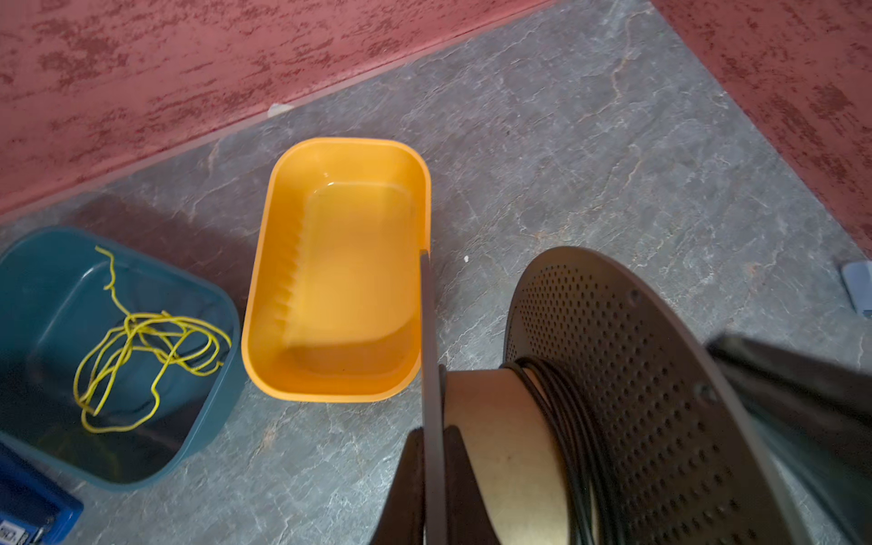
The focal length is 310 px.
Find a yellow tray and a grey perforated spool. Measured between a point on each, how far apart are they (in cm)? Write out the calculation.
Yellow tray: at (331, 332), depth: about 33.6 cm
Grey perforated spool: at (701, 483), depth: about 7.1 cm
Gap across the image: about 17.4 cm
Depth gap = 33.6 - 7.1 = 26.5 cm
Distance = sqrt(gap across the image^2 + depth gap^2) = sqrt(17.4^2 + 26.5^2) = 31.7 cm
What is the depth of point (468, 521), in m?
0.061
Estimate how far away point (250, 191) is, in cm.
38.2
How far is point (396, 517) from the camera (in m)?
0.063
